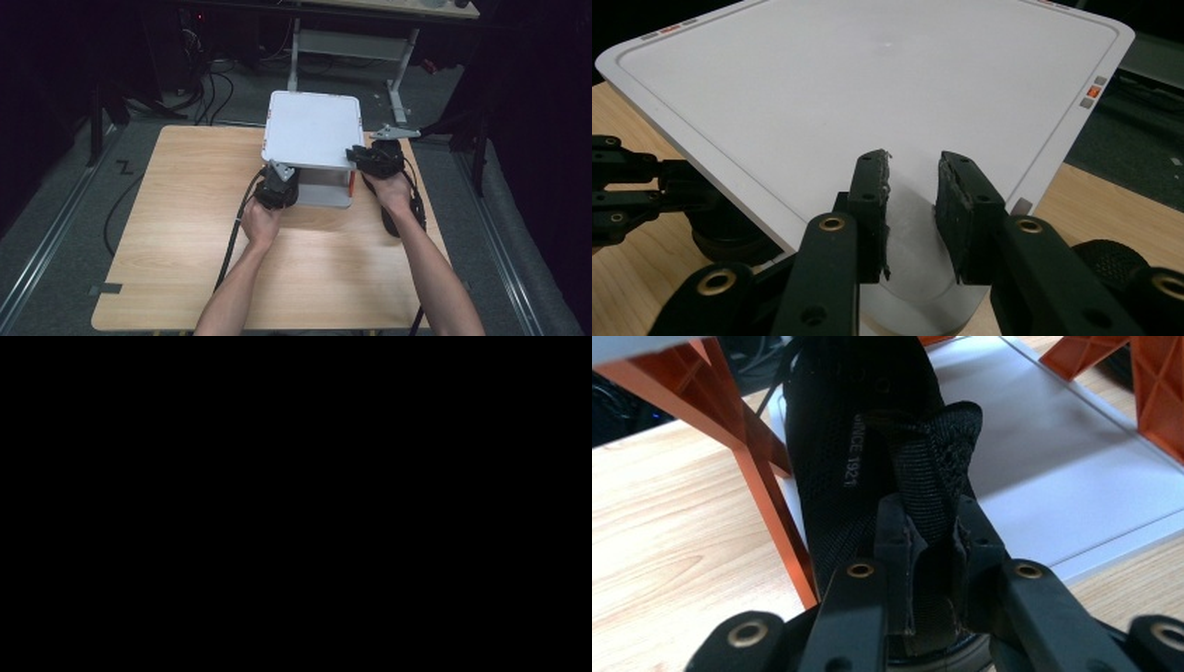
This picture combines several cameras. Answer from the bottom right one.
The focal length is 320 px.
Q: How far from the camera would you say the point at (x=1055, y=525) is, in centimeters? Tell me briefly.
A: The estimated depth of the point at (x=1055, y=525) from the camera is 23.2 centimeters.
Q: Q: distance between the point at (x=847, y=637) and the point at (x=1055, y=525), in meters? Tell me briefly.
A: The real-world distance between the point at (x=847, y=637) and the point at (x=1055, y=525) is approximately 0.219 meters.
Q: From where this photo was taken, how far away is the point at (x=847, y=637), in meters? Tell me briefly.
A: In camera coordinates, the point at (x=847, y=637) has a depth of 0.055 meters.
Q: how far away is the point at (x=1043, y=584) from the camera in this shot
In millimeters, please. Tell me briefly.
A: From the lens, the point at (x=1043, y=584) is about 66 millimeters away.
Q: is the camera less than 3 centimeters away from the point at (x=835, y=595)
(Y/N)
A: N
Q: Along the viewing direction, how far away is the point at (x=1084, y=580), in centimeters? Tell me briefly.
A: The distance between the lens and the point at (x=1084, y=580) is 21.5 centimeters.
